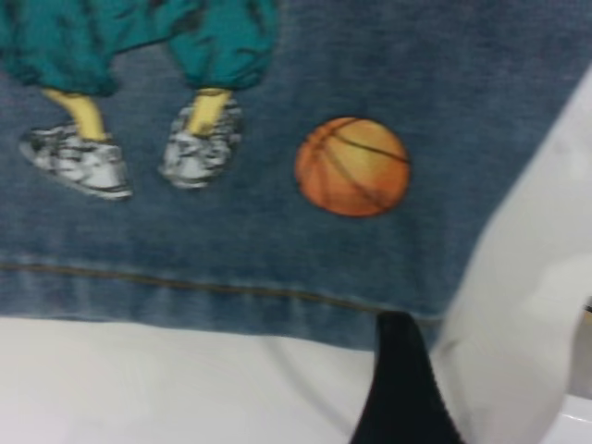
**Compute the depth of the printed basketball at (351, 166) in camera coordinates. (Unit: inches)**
6.0 inches

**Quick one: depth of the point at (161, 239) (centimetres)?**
16.0 centimetres

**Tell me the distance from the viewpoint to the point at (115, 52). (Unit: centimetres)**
13.1 centimetres

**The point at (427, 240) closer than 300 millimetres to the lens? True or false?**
true

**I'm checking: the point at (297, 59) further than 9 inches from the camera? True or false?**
false

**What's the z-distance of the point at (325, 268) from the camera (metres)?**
0.169 metres

